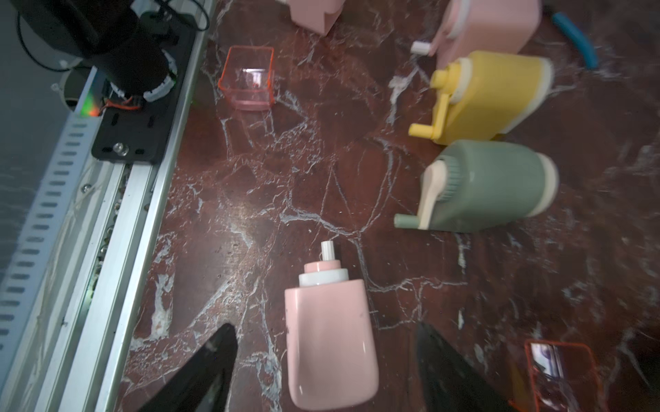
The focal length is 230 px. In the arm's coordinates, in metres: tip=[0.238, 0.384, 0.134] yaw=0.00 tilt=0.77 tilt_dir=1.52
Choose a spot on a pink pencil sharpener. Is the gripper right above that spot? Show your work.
Pink pencil sharpener: at (330, 339)
Spot straight below the gripper: (321, 317)
Offset right in the image ~ 0.006 m
Offset up in the image ~ -0.011 m
Image right, in the arm's axes = (cos(yaw), sin(yaw)) = (cos(0.00), sin(0.00)) = (1.000, 0.000)
Image up, in the arm's axes = (-sin(yaw), cos(yaw)) = (0.000, 1.000)
Move = offset right * image right + offset up * image up = 0.006 * (1.000, 0.000) + (-0.011) * (0.000, 1.000) = (0.006, -0.011) m
New position = tip + move = (0.238, 0.384) + (0.006, -0.011) = (0.244, 0.373) m
Length of the move = sqrt(0.006**2 + (-0.011)**2) = 0.013 m
Lined up (within 0.02 m)? 0.013 < 0.02, so yes
